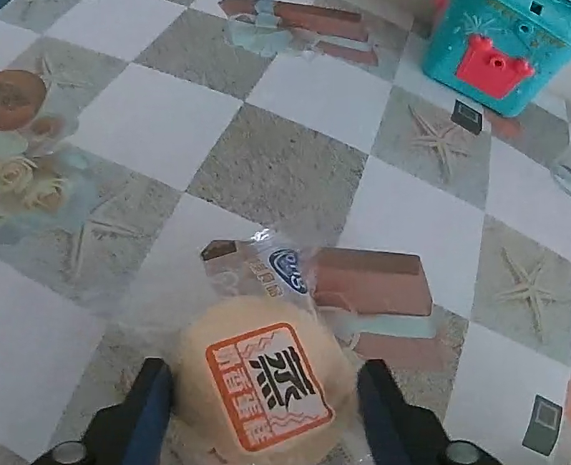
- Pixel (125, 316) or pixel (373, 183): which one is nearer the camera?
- pixel (125, 316)
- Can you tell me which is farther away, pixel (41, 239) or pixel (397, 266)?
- pixel (397, 266)
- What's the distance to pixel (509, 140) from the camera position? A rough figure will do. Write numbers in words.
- twenty-four centimetres
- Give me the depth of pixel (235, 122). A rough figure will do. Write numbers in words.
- twenty centimetres
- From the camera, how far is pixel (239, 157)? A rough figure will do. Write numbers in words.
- nineteen centimetres
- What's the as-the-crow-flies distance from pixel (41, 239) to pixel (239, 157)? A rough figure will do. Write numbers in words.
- nine centimetres
